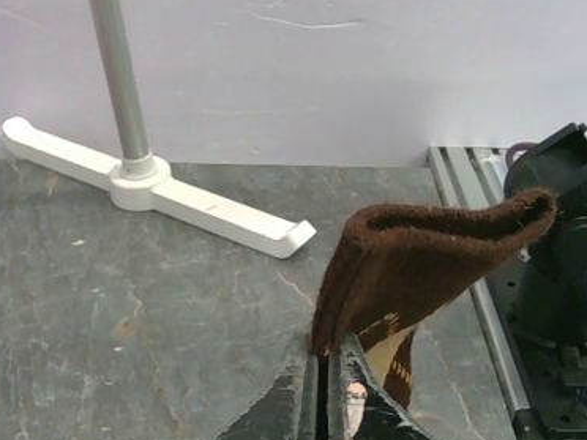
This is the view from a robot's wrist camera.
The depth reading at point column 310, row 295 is 54.0 cm.
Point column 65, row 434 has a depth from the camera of 42.1 cm.
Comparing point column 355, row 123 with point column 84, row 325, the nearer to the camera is point column 84, row 325.
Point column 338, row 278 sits 12.5 cm from the camera.
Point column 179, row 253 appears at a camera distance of 58.4 cm.
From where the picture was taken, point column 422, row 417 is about 43.3 cm away.
